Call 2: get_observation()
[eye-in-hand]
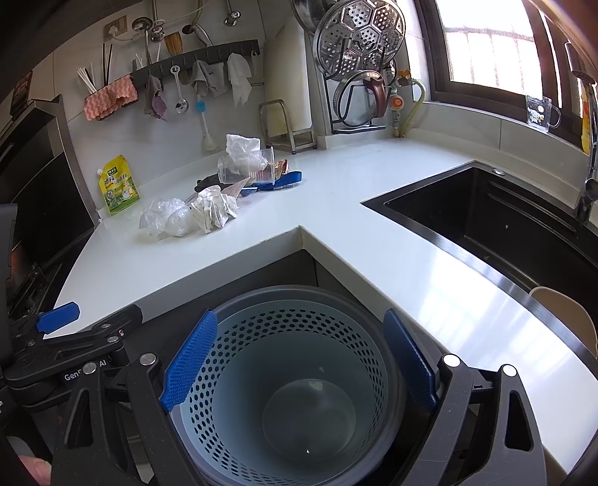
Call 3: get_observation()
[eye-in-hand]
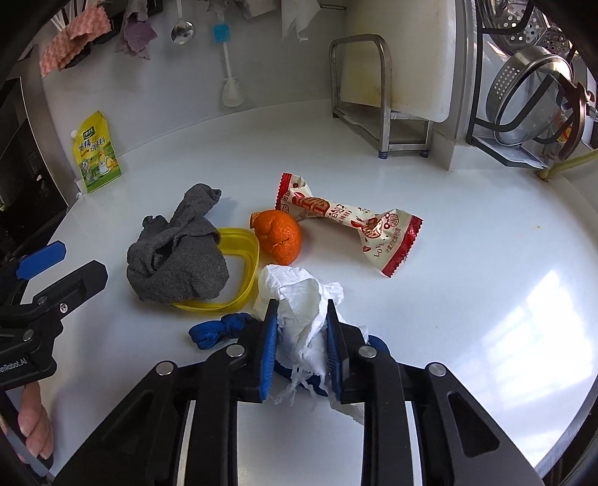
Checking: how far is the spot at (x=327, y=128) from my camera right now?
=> around 14.2 inches
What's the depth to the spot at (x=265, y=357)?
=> around 3.0 inches
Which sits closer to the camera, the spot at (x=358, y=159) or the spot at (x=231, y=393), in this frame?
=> the spot at (x=231, y=393)
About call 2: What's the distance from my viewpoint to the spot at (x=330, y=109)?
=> around 21.5 inches
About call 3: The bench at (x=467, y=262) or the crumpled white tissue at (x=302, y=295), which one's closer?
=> the crumpled white tissue
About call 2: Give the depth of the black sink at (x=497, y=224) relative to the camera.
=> around 15.9 inches
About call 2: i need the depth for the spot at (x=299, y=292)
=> around 11.5 inches
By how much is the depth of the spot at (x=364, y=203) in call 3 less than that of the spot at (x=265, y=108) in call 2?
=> 17.6 inches
